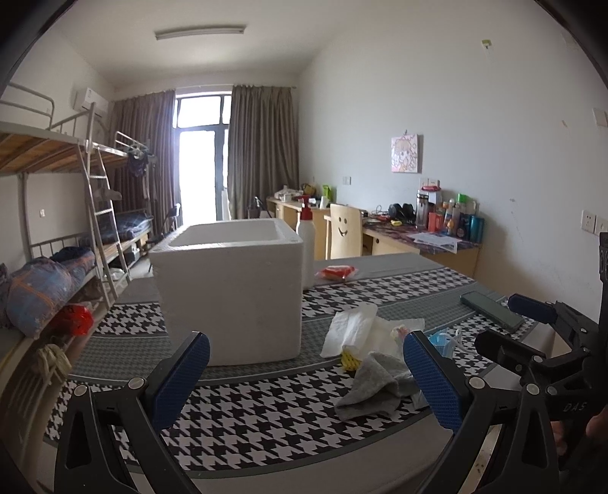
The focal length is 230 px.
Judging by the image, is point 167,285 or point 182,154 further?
point 182,154

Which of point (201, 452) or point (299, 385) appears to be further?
point (299, 385)

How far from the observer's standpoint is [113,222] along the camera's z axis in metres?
1.496

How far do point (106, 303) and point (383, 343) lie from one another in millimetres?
2247

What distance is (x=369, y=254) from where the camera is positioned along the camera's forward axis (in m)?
1.369

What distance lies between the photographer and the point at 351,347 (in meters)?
0.280

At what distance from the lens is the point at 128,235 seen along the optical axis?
7.609 ft

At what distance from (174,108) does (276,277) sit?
4161mm

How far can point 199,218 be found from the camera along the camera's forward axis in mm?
3631

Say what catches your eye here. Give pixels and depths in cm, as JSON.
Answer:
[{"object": "sock", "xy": [372, 387], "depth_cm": 20.8}, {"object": "table", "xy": [266, 422], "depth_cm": 19.9}, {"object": "white foam box", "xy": [231, 288], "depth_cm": 24.2}]

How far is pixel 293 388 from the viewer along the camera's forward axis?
0.247 metres

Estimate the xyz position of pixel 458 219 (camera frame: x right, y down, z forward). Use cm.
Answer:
(88.6, -26.6, 113.7)

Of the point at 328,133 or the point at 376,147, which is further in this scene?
the point at 328,133

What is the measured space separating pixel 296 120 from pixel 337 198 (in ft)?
6.550

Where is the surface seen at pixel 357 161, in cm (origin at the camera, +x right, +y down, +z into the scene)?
(52.0, -103.3, 214.1)

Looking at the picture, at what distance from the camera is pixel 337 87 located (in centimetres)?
220.8

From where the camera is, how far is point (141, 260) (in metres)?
2.737

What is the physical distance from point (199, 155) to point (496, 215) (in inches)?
156.21
